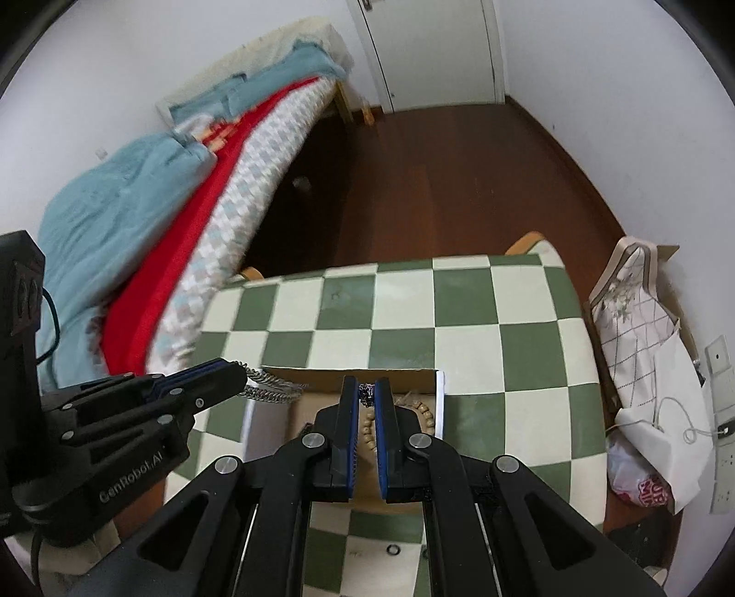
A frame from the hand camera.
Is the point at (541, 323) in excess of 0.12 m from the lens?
yes
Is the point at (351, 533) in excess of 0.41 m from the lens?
no
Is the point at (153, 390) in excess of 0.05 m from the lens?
yes
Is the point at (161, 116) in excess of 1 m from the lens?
yes
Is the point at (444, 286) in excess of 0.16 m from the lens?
yes
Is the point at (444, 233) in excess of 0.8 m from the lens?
yes
